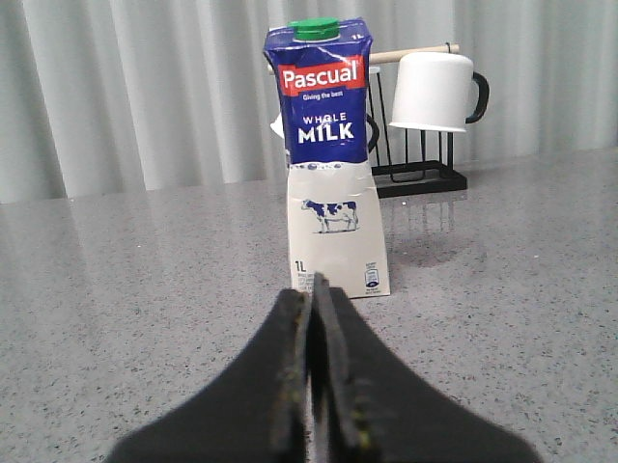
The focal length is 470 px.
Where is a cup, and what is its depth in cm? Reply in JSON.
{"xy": [432, 89], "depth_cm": 55.3}
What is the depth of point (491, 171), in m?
0.703
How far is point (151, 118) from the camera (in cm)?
75.9
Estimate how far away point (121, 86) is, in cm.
75.4
